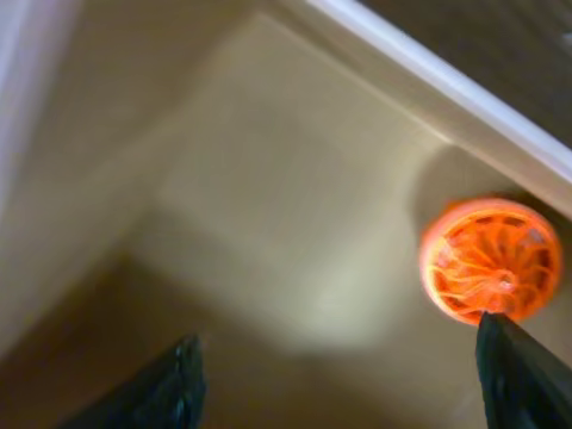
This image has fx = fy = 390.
From where the picture was taken, point <150, 343> is about 211 mm away.
From point <113, 194> to point <229, 402> it is 123 mm.
Point <229, 402> appears at a camera distance of 210 mm.
The distance between the lens and point <420, 58> is 151 mm.
The distance from the camera to point <113, 194> is 195 mm.
Looking at point <57, 199> and point <275, 42>, the one further back is point <57, 199>.
